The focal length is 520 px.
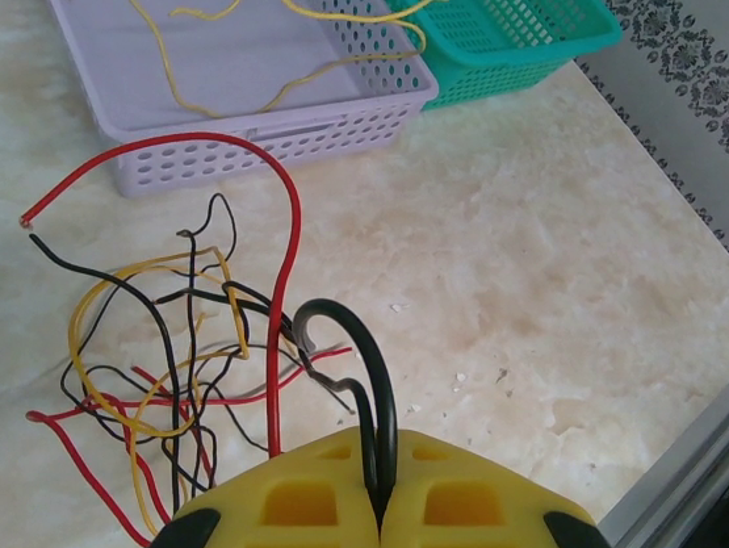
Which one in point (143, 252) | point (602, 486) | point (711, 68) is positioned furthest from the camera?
point (711, 68)

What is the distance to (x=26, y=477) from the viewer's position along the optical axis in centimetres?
28.0

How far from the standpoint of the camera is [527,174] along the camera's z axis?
0.533m

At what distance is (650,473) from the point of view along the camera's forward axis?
41.9 cm

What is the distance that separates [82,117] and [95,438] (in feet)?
0.771

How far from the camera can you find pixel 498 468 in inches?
3.00

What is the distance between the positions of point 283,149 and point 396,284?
0.449 ft

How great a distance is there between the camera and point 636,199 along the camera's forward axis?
0.581 metres

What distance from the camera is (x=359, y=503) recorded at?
0.067m

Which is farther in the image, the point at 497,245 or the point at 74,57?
the point at 497,245

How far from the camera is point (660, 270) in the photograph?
53.8cm

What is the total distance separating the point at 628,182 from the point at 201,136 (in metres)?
0.491

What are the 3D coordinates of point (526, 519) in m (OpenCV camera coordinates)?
(0.020, 0.030, 0.063)

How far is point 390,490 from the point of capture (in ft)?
0.230

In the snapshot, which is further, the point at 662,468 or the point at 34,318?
the point at 662,468

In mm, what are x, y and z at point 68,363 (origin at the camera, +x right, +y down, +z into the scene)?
(-176, 53, 312)

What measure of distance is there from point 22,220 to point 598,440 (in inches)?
17.72
